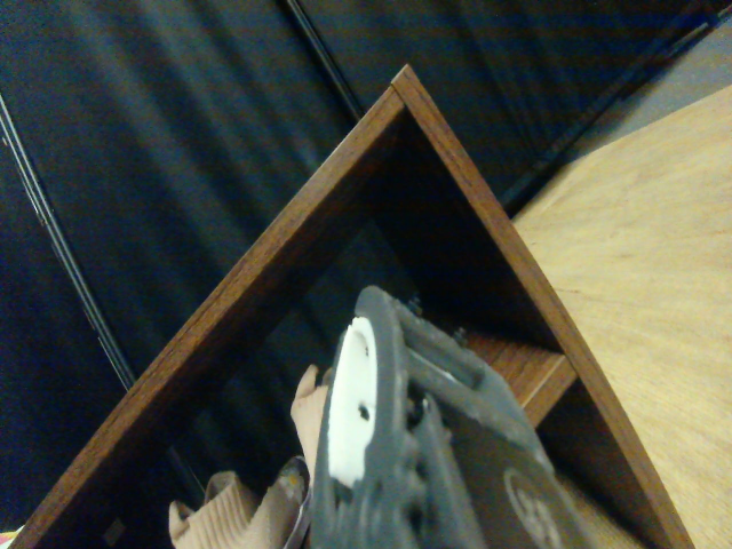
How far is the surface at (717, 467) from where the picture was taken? Roughly 205 mm from the viewpoint.
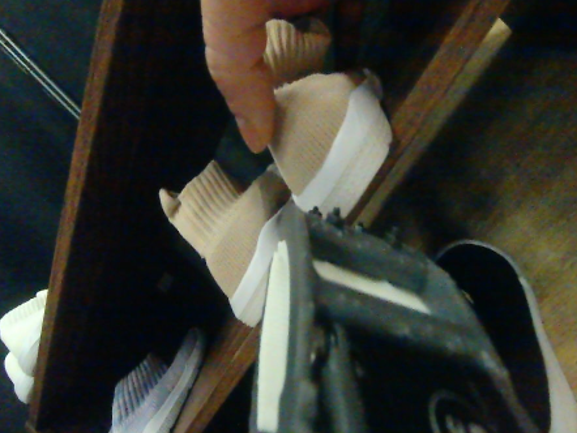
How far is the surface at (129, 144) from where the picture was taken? Roughly 238 mm from the viewpoint.
